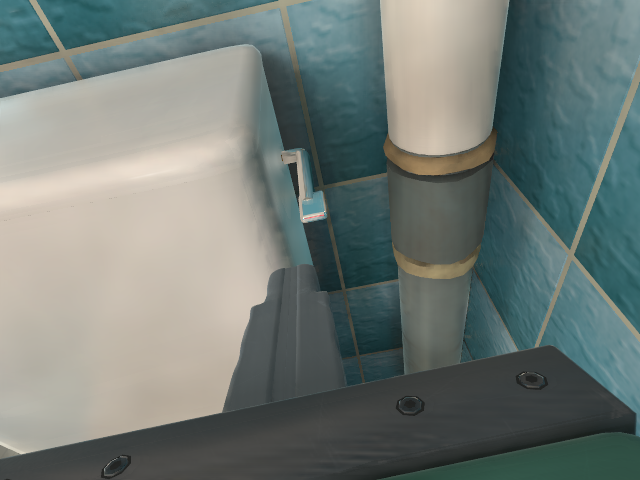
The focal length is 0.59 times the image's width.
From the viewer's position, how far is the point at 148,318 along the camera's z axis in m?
0.285

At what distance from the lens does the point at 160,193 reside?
0.212 meters

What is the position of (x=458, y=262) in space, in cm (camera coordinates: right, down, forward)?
(15.0, 2.4, 41.5)

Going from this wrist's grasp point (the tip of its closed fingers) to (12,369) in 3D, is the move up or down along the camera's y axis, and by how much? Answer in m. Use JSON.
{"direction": "down", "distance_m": 0.082}

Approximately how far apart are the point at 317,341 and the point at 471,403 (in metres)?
0.055

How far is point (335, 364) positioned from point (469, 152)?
0.925 ft

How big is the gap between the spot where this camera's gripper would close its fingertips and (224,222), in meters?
0.075

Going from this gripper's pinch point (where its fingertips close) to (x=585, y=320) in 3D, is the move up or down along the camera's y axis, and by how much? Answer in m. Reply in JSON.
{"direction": "down", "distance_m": 0.044}

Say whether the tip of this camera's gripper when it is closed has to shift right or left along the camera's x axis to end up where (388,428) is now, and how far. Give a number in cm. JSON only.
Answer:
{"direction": "right", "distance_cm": 2.2}

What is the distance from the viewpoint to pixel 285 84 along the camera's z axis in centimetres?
37.9

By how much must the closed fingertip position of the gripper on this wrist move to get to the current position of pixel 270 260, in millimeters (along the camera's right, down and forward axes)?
(-23, -10, 78)

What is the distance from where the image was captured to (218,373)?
0.349 m

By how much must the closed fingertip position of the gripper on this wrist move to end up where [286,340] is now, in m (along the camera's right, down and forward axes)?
(0.001, 0.007, -0.068)

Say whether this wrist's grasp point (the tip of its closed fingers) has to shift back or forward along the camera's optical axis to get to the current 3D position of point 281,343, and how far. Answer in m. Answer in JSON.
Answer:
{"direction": "back", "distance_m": 0.069}

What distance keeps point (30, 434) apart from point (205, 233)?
1.133ft

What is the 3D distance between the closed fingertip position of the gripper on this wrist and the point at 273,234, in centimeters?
7.7

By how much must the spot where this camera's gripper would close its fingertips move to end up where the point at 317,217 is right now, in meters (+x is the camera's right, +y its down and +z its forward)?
(0.009, -0.040, 0.090)

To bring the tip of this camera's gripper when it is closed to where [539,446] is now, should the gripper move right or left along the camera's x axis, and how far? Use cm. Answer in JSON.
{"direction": "right", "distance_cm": 4.2}

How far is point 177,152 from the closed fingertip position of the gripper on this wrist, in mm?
97

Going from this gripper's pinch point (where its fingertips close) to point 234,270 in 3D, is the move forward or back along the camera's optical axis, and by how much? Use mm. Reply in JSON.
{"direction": "forward", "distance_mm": 76}
